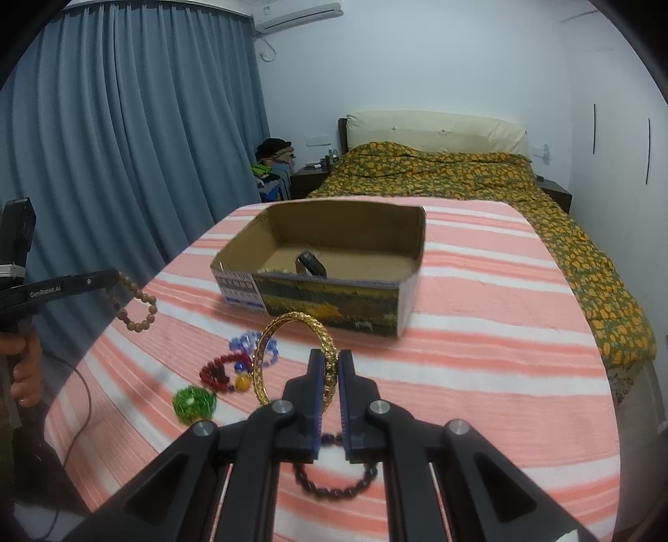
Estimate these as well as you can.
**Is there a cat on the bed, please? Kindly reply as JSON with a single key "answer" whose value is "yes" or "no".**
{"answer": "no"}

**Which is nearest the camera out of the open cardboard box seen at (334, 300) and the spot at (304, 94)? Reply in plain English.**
For the open cardboard box seen at (334, 300) versus the spot at (304, 94), closer to the camera is the open cardboard box seen at (334, 300).

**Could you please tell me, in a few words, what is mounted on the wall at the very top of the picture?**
A white air conditioner

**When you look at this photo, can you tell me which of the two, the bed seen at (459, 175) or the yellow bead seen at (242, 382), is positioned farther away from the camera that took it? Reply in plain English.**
Comparing how far the bed seen at (459, 175) and the yellow bead seen at (242, 382) are from the camera, the farther is the bed.

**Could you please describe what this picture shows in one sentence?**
A robot gripper holds a gold-coloured bangle over a table with a pink and white striped cloth, where beaded bracelets and an open box lie, with a bed and blue curtains in the background.

